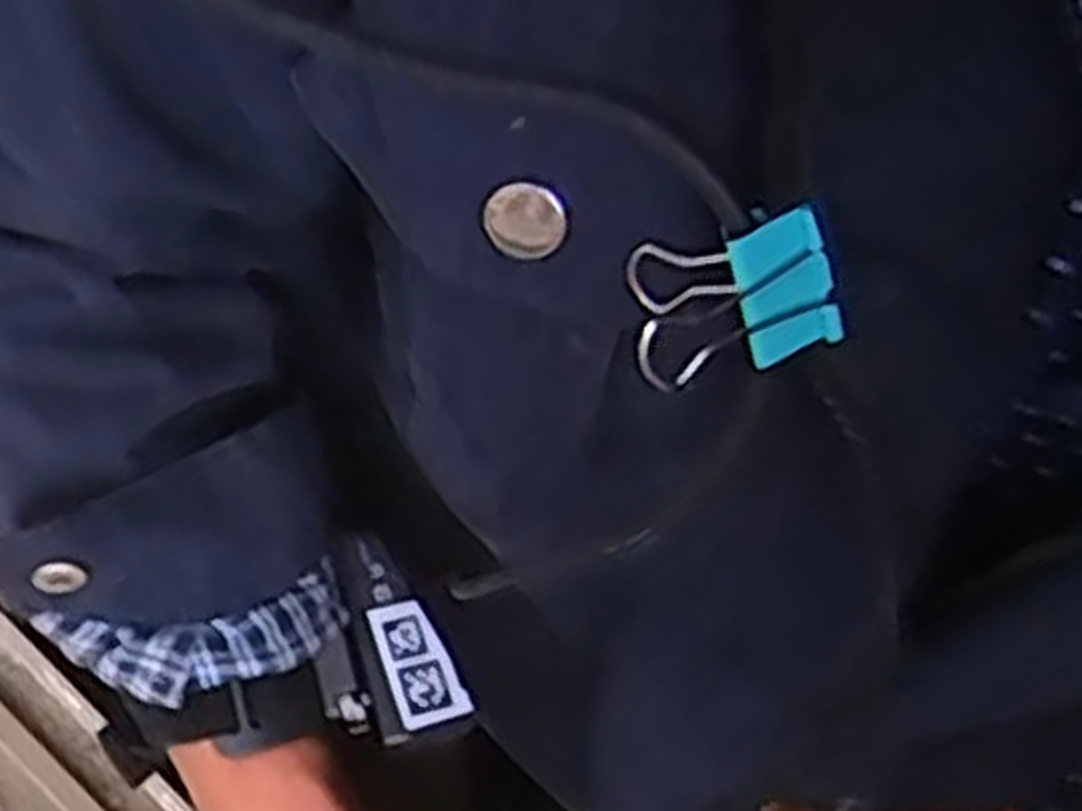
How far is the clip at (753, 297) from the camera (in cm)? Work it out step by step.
Edges: (635, 332), (836, 284)
Actual span ~ 3.7 cm
Span in pixels = sqrt((836 - 635)**2 + (332 - 284)**2) = 207 px
Focal length ~ 1400 px
Distance = focal length * actual span / span in pixels = 1400 * 3.7 / 207 = 25.0 cm
